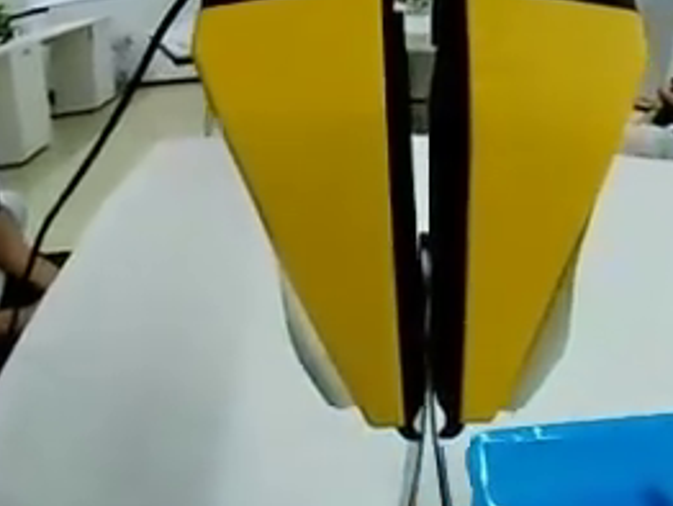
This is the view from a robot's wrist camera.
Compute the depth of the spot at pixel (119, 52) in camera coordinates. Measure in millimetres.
3998

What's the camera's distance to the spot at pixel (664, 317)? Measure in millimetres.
340

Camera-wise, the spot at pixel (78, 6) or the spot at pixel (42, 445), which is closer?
spot at pixel (42, 445)

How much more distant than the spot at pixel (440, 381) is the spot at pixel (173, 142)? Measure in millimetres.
586

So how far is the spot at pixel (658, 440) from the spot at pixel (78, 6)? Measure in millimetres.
4762

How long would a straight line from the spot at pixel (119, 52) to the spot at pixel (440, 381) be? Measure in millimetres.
4651

